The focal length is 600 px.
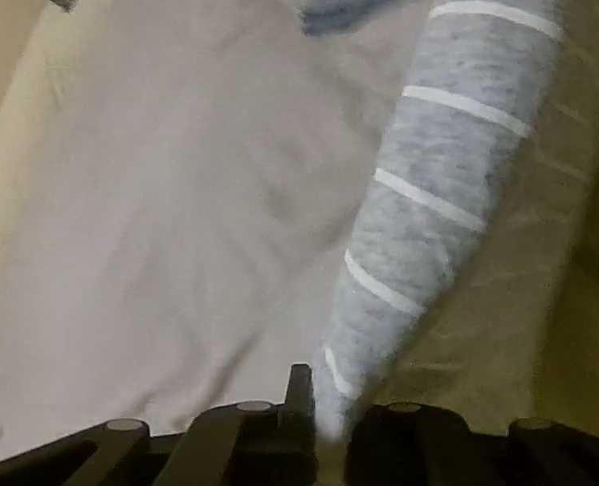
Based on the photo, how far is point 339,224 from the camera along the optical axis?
39.0cm

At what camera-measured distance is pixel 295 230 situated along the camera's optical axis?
1.351ft

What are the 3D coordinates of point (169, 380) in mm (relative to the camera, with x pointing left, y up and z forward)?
(109, -114, 485)

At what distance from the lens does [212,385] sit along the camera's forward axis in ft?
1.47

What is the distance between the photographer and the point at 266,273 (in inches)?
16.61

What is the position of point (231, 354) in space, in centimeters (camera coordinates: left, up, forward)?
(5.0, -8.2, 43.6)

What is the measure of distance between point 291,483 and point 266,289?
0.32 meters

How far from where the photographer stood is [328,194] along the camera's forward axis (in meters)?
0.40

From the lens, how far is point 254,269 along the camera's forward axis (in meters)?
0.43

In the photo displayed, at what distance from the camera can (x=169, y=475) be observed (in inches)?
3.08

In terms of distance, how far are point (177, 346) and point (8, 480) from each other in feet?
1.35

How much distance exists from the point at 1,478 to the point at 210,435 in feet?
0.11

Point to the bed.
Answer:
(179, 142)

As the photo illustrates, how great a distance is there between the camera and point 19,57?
117.7 cm
